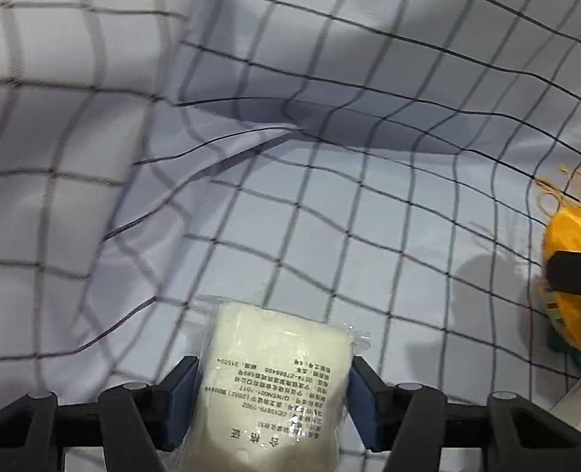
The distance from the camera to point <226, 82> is 0.247 m.
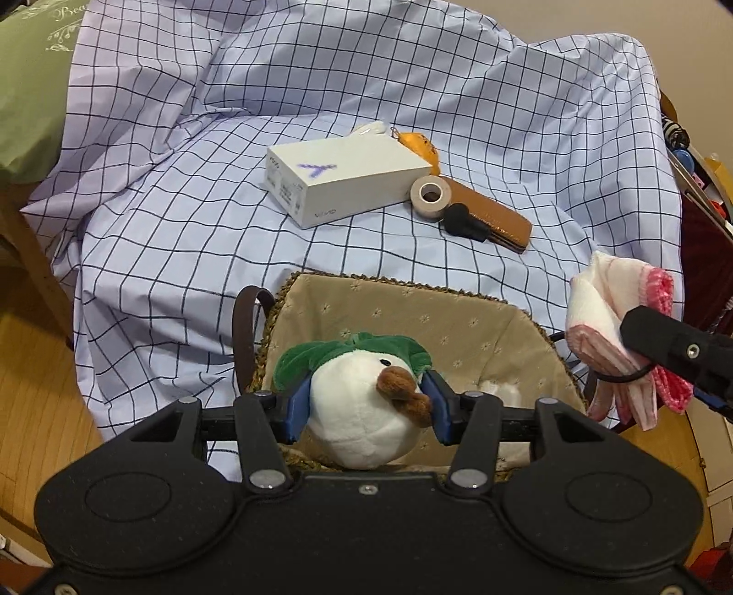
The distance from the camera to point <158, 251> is 0.282 m.
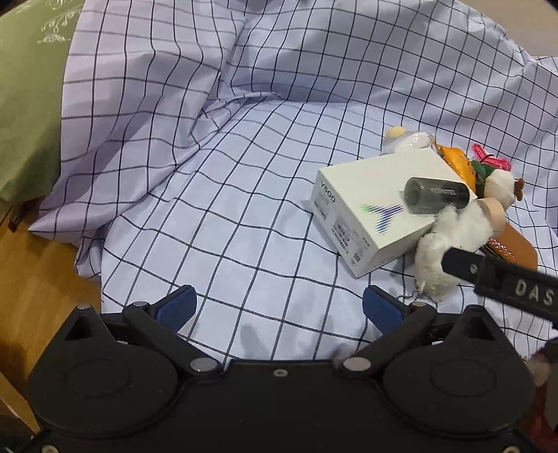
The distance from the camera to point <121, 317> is 0.081 m.
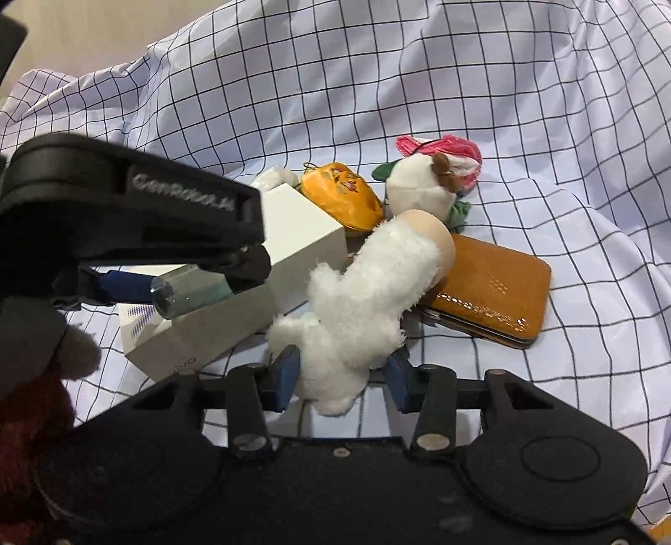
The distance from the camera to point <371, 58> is 0.311 m.
